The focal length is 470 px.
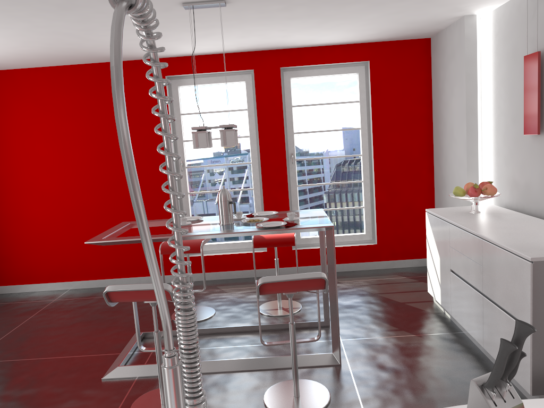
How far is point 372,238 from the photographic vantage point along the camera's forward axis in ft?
18.6

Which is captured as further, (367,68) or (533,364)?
(367,68)

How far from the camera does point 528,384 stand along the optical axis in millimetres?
2627

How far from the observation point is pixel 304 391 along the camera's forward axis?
9.77 feet

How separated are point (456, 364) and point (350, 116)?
3.12 meters

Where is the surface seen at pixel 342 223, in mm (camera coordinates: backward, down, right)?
(-5651, 233, 851)

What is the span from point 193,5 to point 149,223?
1.70m

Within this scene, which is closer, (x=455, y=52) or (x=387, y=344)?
(x=387, y=344)

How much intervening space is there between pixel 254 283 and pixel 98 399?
2486 mm

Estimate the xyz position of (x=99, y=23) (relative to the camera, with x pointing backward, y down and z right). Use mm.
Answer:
(-3689, -1417, -1350)

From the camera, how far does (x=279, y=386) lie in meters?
3.06

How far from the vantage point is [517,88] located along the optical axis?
12.7 feet

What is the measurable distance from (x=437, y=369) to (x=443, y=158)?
2.61 metres

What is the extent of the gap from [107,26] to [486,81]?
3.40m

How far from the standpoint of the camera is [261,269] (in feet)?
18.3

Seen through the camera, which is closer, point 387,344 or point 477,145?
point 387,344

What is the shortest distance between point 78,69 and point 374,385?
14.9 ft

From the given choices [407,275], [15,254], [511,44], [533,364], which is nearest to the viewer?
[533,364]

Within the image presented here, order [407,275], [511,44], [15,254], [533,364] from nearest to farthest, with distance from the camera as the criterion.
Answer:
1. [533,364]
2. [511,44]
3. [407,275]
4. [15,254]

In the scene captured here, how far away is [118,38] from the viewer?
507 mm

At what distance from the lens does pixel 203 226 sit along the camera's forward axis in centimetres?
352

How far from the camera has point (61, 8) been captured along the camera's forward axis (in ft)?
10.7

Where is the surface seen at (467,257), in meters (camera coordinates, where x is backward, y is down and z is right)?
(-3.39, 0.39, 1.41)
